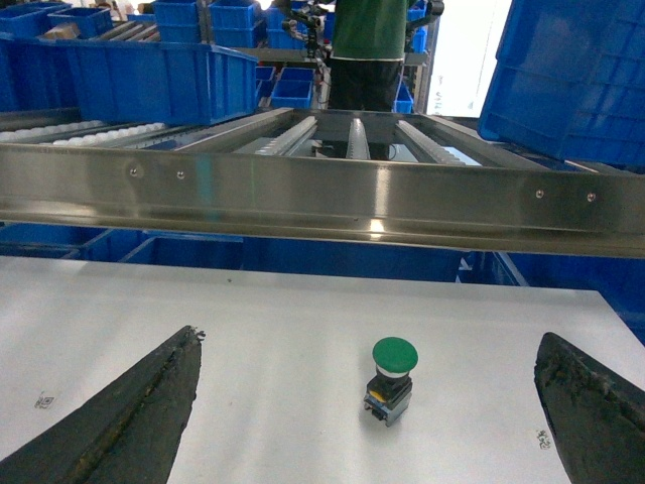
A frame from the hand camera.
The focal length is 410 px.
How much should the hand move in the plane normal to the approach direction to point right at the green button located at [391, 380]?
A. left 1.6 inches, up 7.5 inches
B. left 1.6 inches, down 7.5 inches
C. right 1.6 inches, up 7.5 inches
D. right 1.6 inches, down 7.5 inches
D
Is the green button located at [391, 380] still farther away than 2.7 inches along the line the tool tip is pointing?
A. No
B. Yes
B
